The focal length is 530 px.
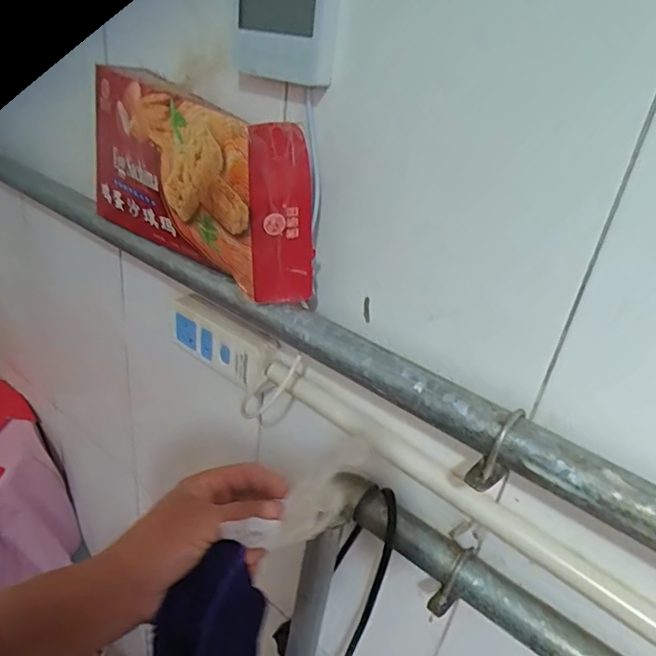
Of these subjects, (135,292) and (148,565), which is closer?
(148,565)

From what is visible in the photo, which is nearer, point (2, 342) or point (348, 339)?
point (348, 339)

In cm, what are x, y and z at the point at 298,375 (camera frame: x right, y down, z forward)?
(-2.7, 4.4, 48.1)

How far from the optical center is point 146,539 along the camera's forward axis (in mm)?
321

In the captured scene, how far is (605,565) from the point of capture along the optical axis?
368 mm

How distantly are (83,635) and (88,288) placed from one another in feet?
2.101

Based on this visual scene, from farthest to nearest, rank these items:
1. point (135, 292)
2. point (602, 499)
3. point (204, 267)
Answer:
point (135, 292) → point (204, 267) → point (602, 499)

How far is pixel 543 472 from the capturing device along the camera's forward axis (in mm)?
305

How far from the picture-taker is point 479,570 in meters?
0.395

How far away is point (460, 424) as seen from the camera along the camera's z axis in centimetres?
33.4

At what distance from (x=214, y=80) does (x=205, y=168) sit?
0.446 feet

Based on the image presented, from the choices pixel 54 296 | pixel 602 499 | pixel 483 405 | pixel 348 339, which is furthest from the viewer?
pixel 54 296

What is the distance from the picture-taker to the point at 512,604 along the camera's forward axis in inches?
14.87

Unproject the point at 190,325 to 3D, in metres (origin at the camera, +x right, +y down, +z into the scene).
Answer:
(-0.140, -0.002, 0.536)

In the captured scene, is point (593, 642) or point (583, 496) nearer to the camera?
point (583, 496)

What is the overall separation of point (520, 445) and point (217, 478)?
197 mm

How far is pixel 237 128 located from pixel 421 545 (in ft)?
1.114

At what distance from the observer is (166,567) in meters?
0.316

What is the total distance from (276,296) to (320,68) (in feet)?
0.627

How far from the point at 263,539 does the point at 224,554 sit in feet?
0.083

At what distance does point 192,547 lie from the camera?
0.319 meters

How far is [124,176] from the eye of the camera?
46.4 cm

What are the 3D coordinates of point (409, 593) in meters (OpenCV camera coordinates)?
(0.083, 0.271, 0.538)
